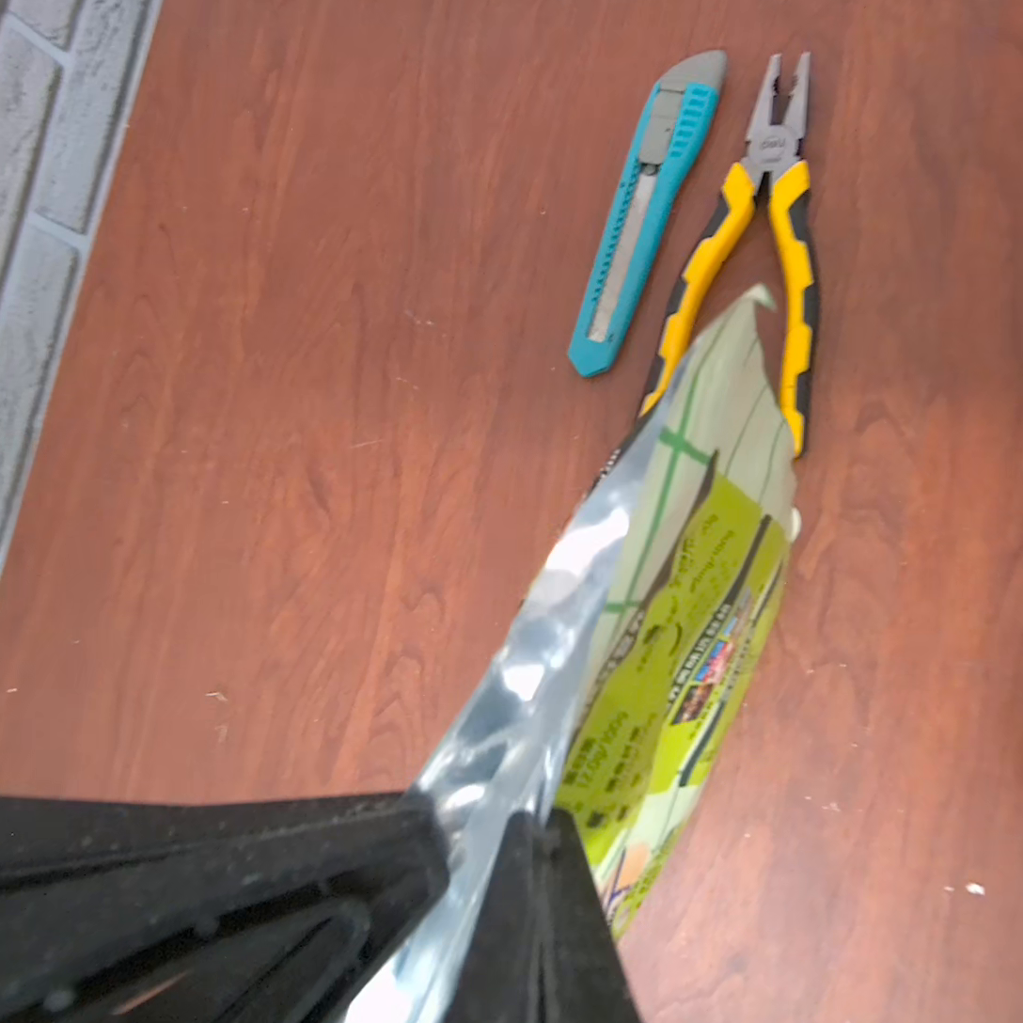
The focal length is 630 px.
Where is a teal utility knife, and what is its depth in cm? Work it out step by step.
Pixel: (681, 107)
Endpoints: (576, 368), (703, 52)
Apparent size = √((703 - 576)² + (368 - 52)²) = 341 px
Actual size ≈ 16.3 cm
Depth = focal length · actual size / apparent size = 630 · 16.3 / 341 = 30.1 cm
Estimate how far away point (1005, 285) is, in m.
0.264
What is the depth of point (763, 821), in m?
0.267
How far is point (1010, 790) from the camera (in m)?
0.238
